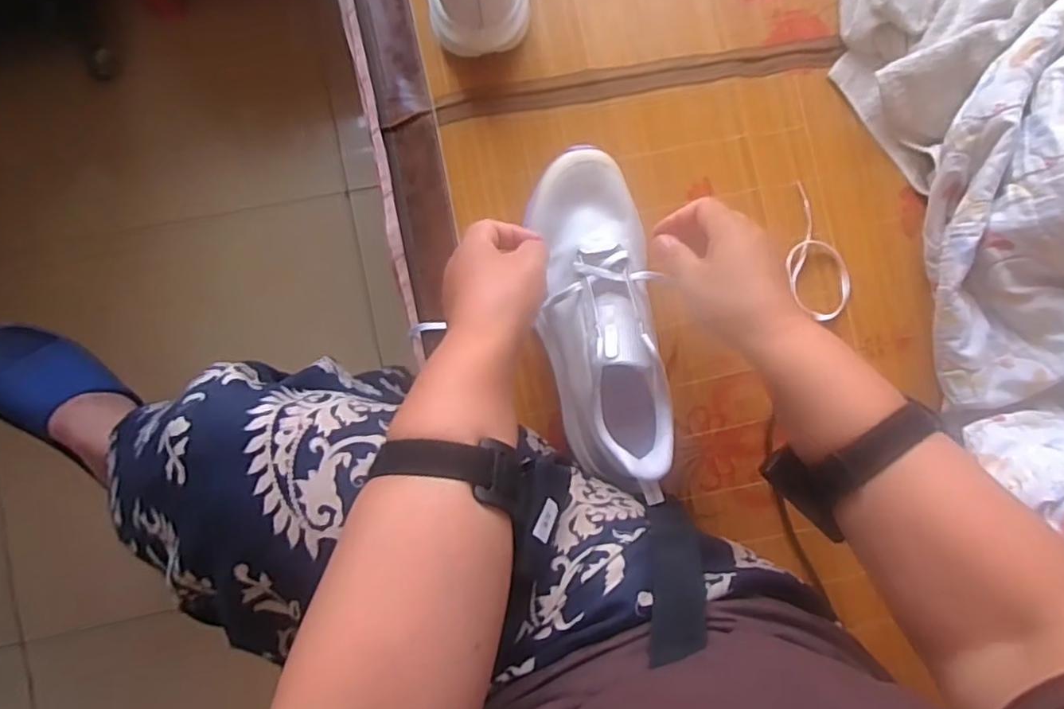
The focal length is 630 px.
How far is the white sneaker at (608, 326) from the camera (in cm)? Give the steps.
Opposite edges: (572, 147), (627, 493)
Actual size parallel to the image plane: about 27.8 cm
Size in pixels = sqrt((627 - 572)^2 + (493 - 147)^2) = 350 px
Depth = focal length * actual size / size in pixels = 630 * 27.8 / 350 = 50.0 cm
